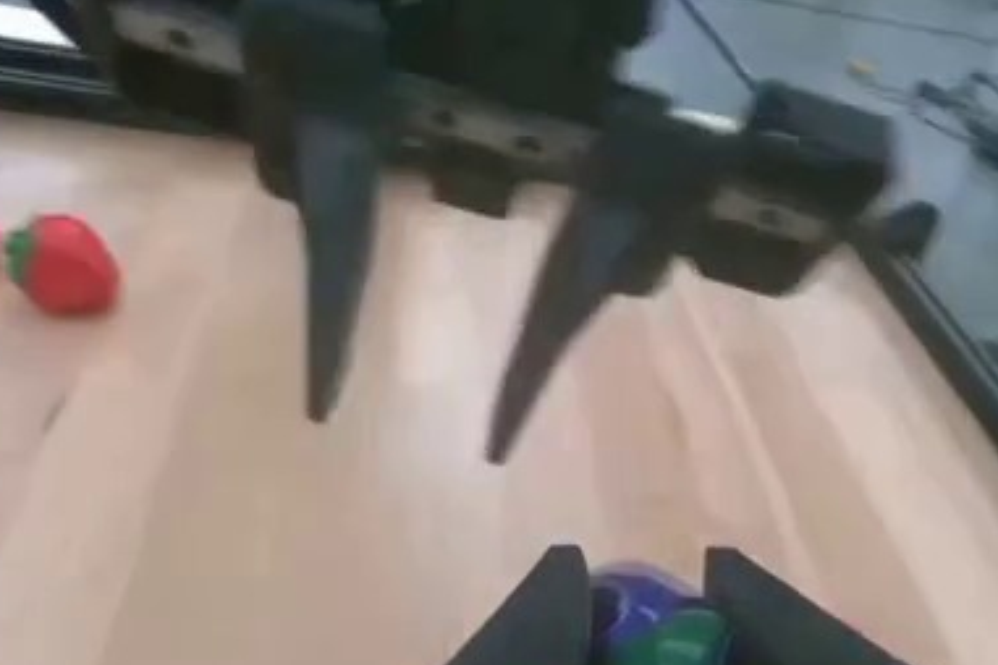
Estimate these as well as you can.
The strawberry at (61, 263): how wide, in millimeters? 41 millimeters
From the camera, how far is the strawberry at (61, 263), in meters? 0.390 meters
